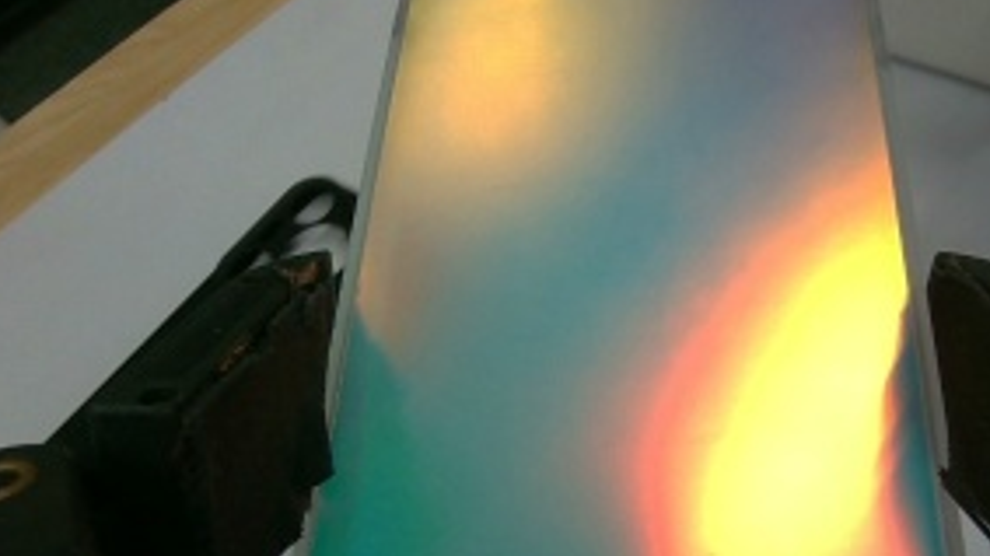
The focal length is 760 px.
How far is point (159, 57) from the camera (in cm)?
42.4
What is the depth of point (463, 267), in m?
0.087
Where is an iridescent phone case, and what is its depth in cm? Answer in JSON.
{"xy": [631, 508], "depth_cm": 7.7}
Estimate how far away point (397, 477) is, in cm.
7.9
